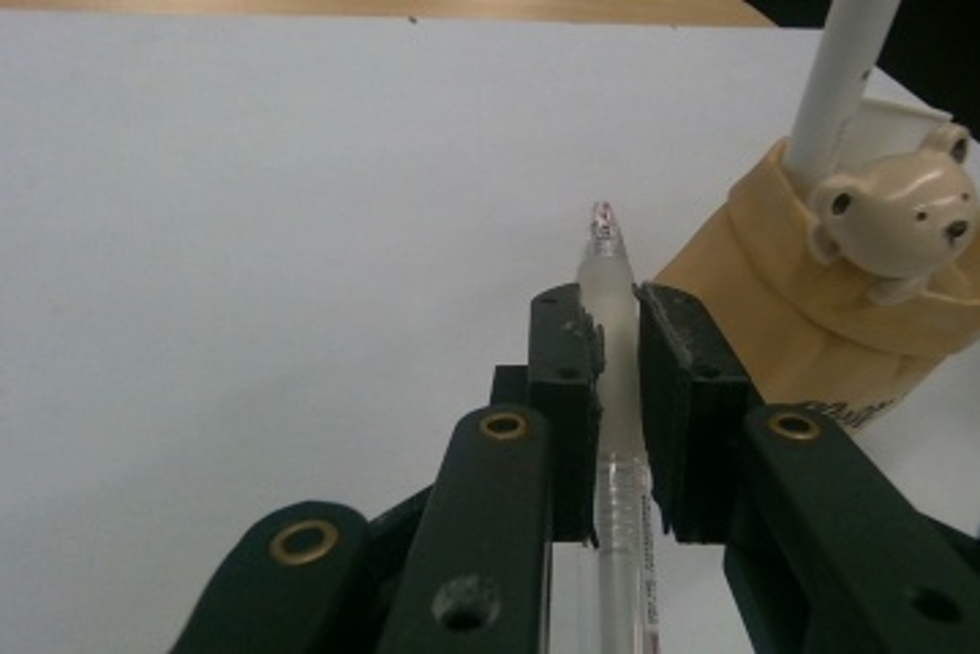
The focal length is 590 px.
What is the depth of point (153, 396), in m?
0.146
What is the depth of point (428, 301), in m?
0.192
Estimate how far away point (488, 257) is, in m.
0.213
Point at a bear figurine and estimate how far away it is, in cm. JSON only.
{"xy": [896, 211], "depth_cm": 11.5}
